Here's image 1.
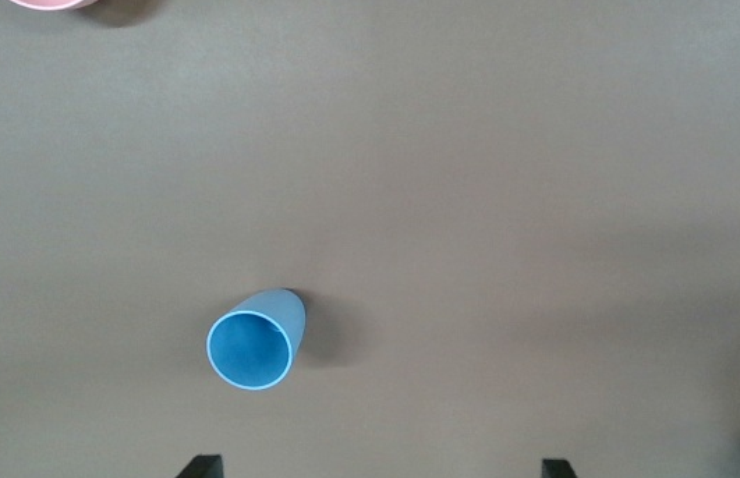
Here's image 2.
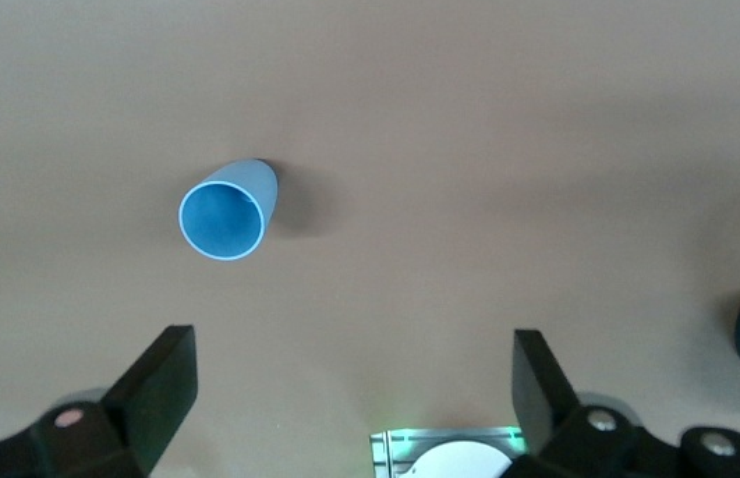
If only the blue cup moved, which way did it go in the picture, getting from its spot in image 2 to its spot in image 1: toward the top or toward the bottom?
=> toward the bottom
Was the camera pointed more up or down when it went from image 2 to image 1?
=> up
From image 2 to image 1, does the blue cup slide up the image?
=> no
